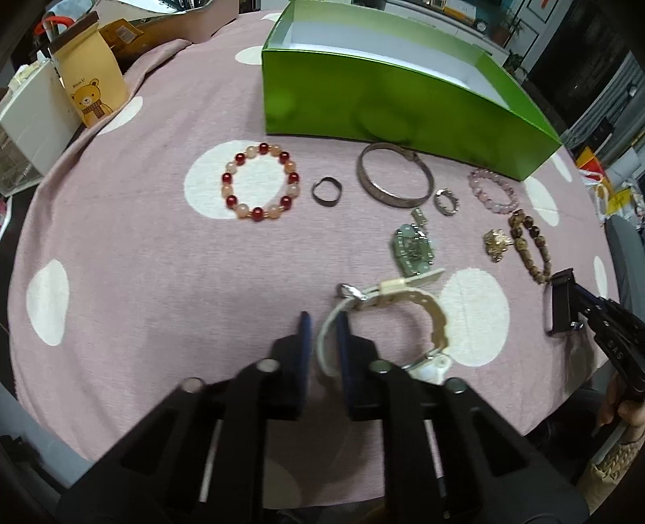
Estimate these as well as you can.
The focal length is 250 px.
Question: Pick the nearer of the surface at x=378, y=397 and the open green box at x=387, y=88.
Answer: The surface at x=378, y=397

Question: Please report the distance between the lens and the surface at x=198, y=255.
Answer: Roughly 13.4 cm

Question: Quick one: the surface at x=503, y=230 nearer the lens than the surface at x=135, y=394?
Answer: No

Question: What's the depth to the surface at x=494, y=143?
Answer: Roughly 16.1 cm

